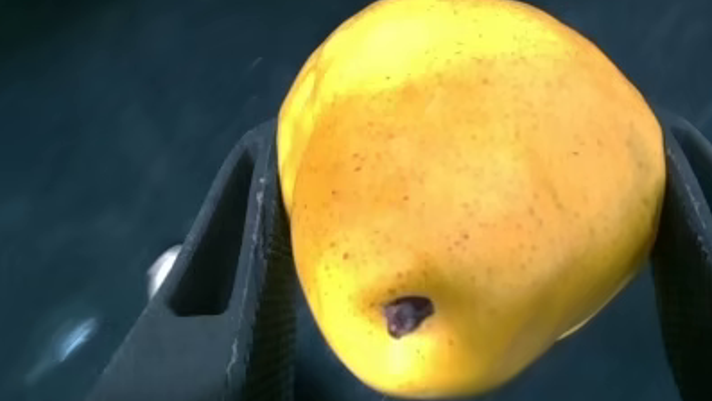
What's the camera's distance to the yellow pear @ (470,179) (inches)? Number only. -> 3.3
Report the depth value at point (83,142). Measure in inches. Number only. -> 6.4
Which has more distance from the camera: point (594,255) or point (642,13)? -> point (642,13)
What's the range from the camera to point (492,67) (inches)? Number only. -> 3.6
